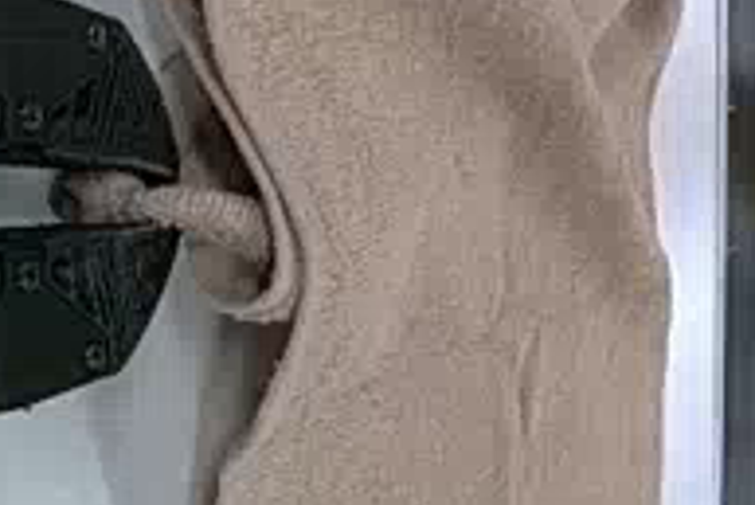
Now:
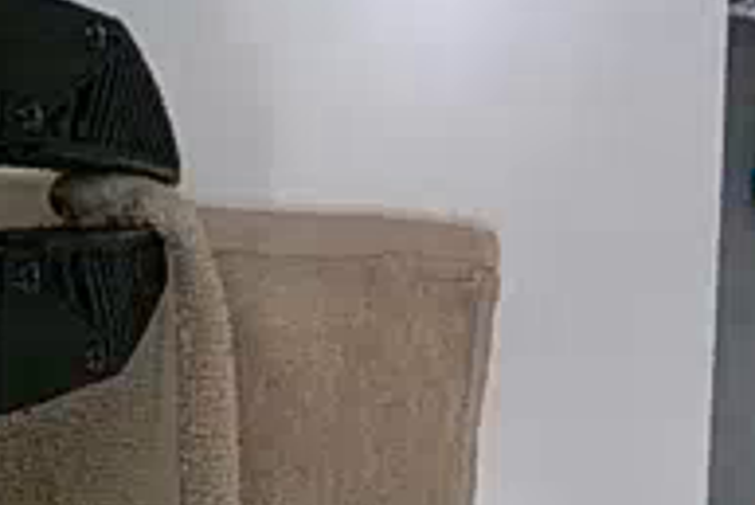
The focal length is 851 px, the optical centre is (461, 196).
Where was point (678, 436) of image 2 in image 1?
out of view
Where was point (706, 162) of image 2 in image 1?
out of view
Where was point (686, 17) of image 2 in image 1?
out of view
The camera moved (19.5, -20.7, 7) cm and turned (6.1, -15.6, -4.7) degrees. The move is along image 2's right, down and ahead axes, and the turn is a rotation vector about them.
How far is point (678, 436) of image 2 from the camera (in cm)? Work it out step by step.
In image 1: out of view, so can't triangulate
Depth by eye ≈ 41.7 cm
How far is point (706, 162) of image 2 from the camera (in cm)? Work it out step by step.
In image 1: out of view, so can't triangulate
Depth by eye ≈ 42.6 cm
